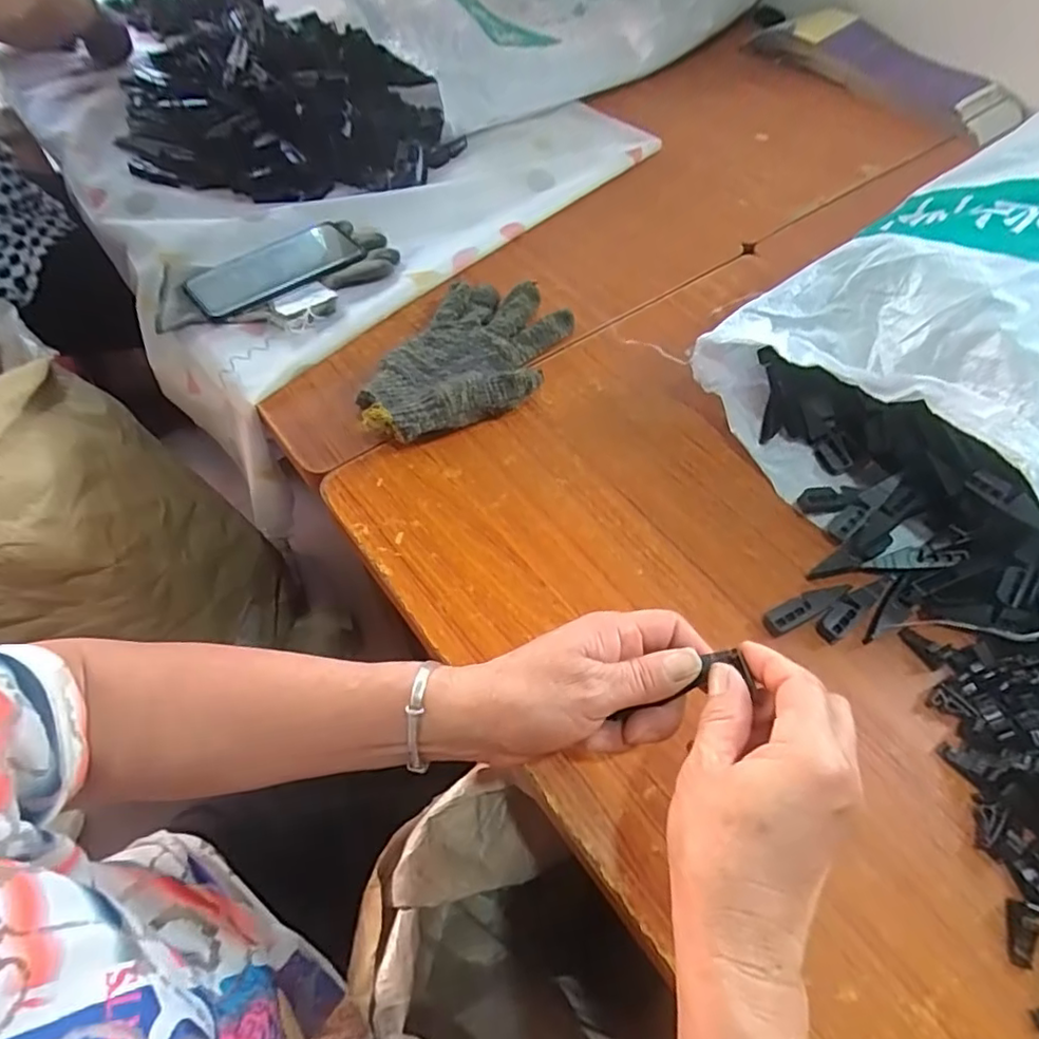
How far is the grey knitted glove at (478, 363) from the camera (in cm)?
52.2
